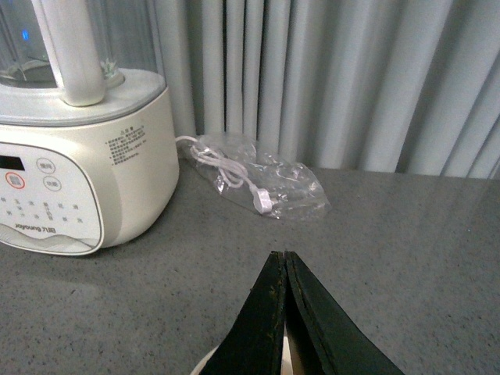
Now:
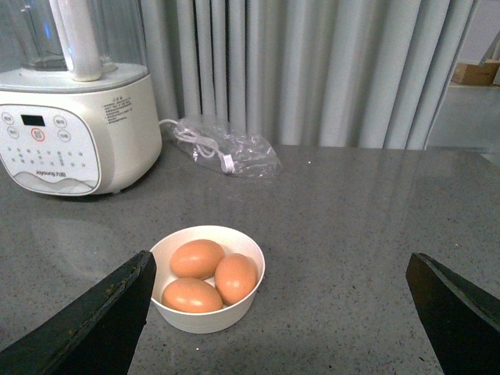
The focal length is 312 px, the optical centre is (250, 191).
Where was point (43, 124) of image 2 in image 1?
[22, 168]
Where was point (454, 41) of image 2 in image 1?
out of view
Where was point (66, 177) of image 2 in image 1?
[56, 234]
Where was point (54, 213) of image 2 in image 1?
[41, 277]
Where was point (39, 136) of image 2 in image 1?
[17, 182]
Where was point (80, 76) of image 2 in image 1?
[75, 99]
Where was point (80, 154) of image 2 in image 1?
[75, 207]
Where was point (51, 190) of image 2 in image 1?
[36, 247]
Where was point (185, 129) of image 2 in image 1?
[206, 148]
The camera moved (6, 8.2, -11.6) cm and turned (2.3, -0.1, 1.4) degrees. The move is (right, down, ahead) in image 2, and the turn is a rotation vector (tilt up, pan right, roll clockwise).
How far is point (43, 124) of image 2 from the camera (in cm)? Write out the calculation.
Match in image 1: (22, 168)
Lens distortion: small
Without the rotation = (22, 168) rotated by (-2.3, 0.1, -1.4) degrees = (23, 186)
Disparity in y = 186 - 124 = 62 px
Pixels from centre = 186 - 191 = -5 px
Depth = (focal length · move down - pixels from centre · move ahead) / disparity = (312 · 8.2 - (-5) · (-11.6)) / 62 = (2558.4 - 58) / 62 = 2500.4 / 62 = 40.3 cm
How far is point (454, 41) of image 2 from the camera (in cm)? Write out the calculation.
Match in image 1: out of view, so can't triangulate
Depth ≈ 56.4 cm
